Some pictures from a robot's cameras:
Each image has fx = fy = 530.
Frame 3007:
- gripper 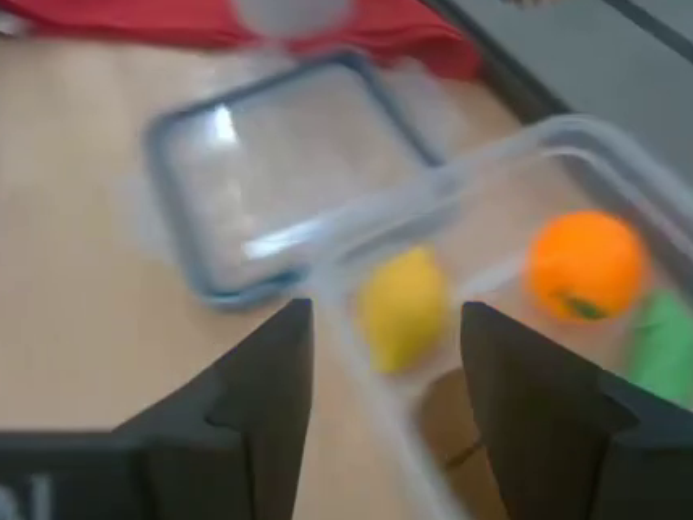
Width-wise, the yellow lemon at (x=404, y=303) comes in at 4.7 centimetres.
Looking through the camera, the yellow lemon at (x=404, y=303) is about 24.5 centimetres away.
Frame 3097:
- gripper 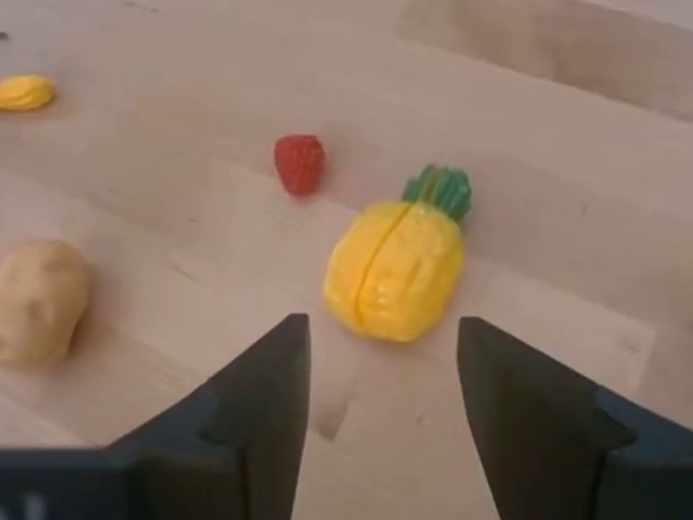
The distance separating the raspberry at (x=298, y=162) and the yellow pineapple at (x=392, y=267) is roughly 7.5 centimetres.
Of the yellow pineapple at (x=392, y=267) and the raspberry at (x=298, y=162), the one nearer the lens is the yellow pineapple.
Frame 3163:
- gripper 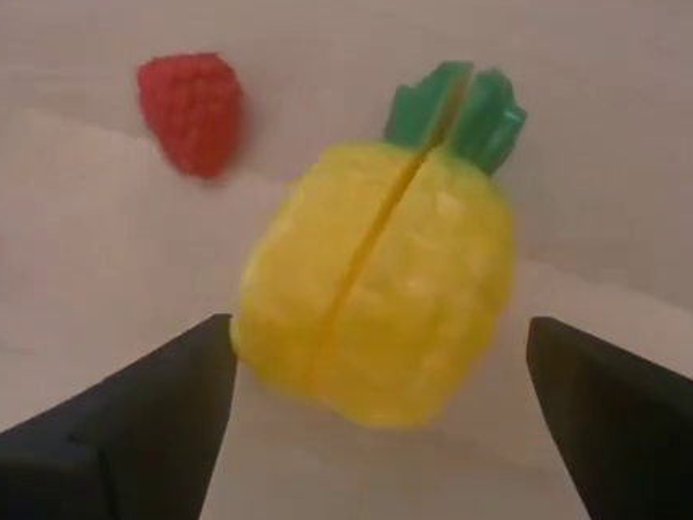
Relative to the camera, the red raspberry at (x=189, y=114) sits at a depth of 11.6 centimetres.
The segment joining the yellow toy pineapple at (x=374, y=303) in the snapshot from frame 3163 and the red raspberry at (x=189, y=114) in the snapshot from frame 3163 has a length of 6.3 centimetres.
